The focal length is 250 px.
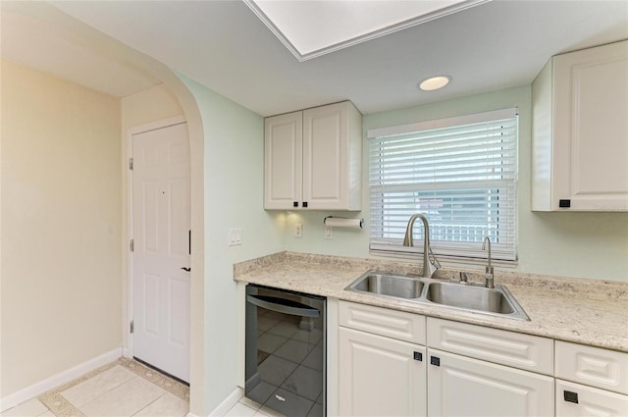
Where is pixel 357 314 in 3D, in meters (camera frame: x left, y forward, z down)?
(-0.25, 1.48, 0.62)

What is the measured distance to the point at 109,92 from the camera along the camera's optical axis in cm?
221

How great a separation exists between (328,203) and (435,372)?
122 centimetres

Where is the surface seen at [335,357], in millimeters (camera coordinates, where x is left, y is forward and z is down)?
(-128, 1541, 904)

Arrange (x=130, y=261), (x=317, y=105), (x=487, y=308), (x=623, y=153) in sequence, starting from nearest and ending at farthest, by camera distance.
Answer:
(x=623, y=153) → (x=487, y=308) → (x=317, y=105) → (x=130, y=261)

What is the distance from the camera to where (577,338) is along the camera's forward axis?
3.35 feet

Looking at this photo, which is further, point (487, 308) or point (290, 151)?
point (290, 151)

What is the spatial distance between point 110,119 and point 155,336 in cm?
195

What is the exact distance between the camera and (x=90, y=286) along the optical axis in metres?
2.15

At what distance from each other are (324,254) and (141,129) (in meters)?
1.94

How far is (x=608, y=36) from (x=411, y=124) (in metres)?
1.01

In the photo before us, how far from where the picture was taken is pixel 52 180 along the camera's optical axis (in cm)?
193

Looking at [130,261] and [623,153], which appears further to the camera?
[130,261]

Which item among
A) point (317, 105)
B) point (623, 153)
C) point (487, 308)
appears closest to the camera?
point (623, 153)

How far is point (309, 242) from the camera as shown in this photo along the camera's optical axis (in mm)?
2363

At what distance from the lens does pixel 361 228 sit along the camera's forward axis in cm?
215

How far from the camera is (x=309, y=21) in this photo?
1152 millimetres

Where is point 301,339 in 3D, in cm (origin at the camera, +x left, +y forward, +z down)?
(8, 162, 84)

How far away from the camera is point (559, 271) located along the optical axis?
5.18 feet

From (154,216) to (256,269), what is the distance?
1.02 metres

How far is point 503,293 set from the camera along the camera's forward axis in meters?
1.54

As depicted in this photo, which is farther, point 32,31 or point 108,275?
point 108,275

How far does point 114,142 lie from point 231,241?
1.54 meters
